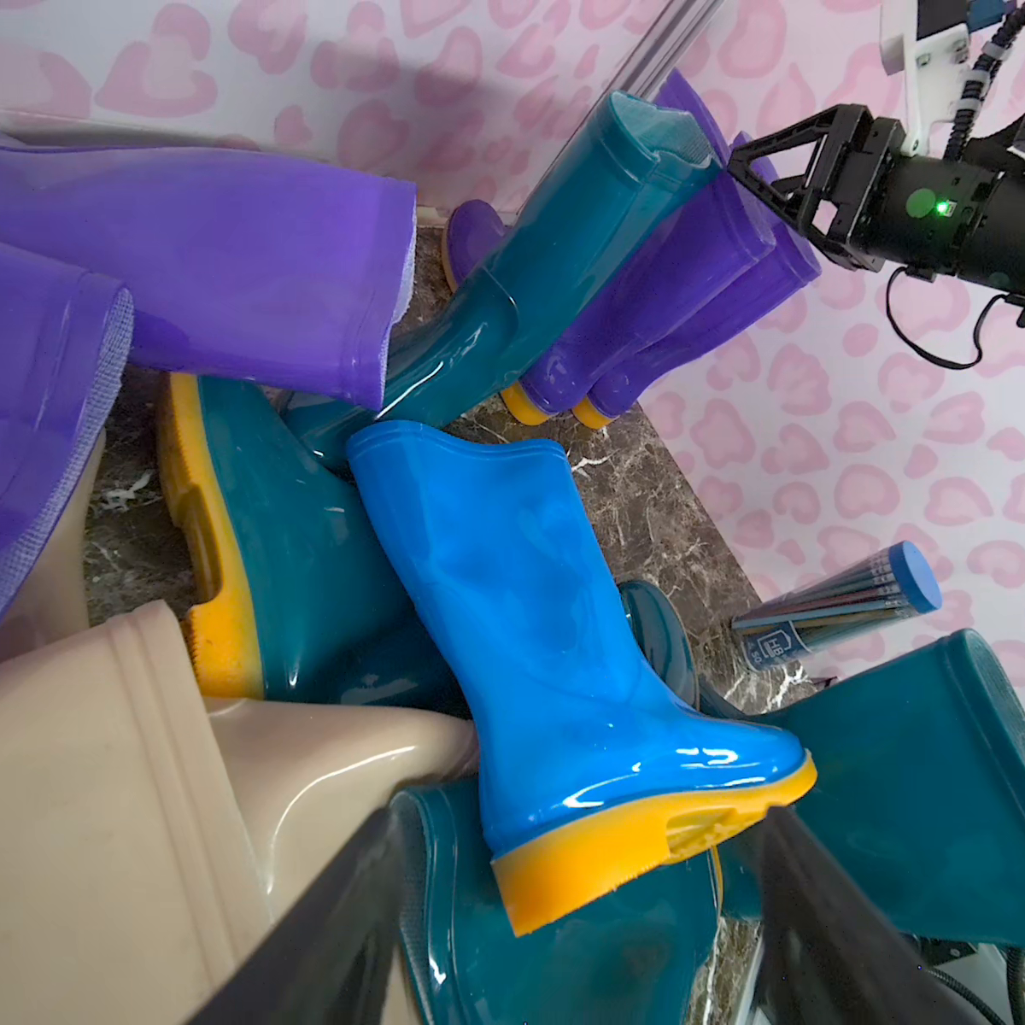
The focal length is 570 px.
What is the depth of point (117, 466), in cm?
32.6
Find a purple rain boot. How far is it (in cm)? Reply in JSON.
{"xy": [787, 268], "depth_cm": 47.8}
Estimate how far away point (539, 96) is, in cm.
61.1
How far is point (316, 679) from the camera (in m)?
0.300
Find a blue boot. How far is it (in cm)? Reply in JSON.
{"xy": [623, 781], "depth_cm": 26.5}
